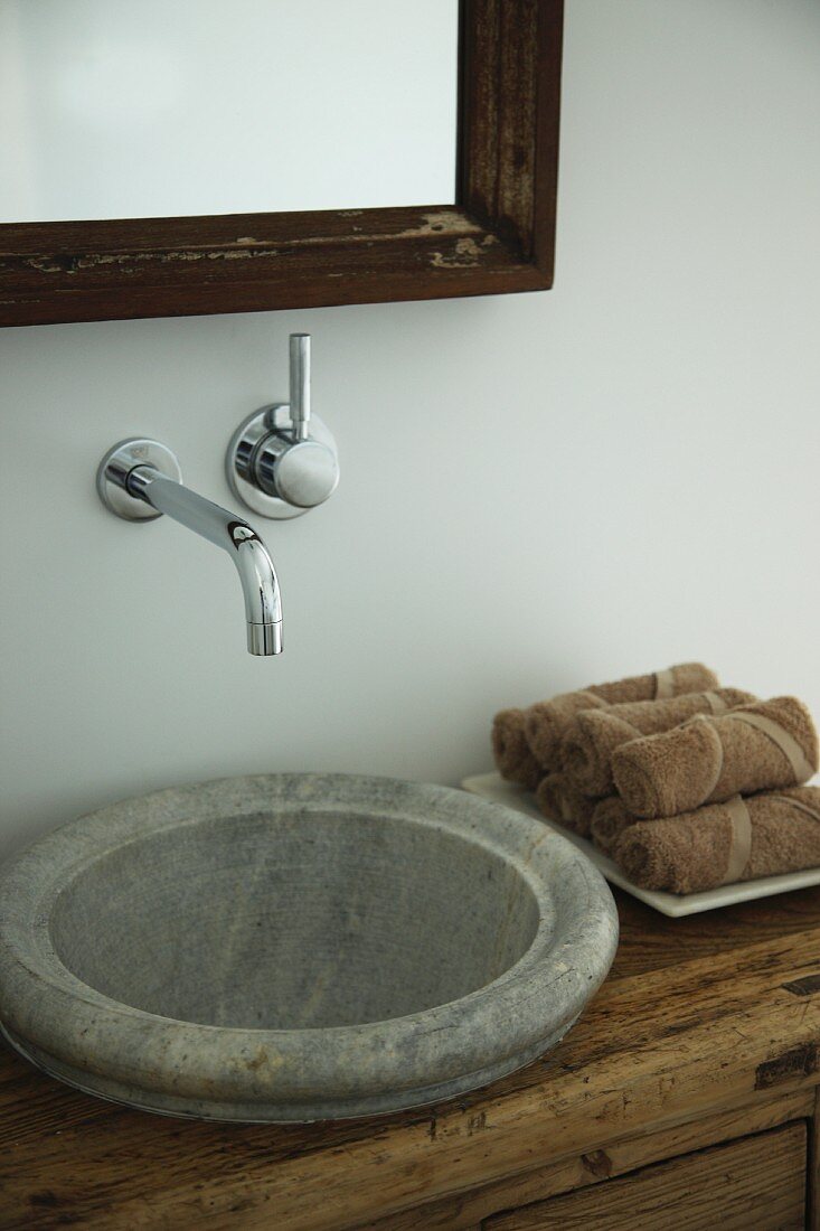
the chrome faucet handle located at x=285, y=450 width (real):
0.07 m
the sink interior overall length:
0.34 m
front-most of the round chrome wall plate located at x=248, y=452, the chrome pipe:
the chrome pipe
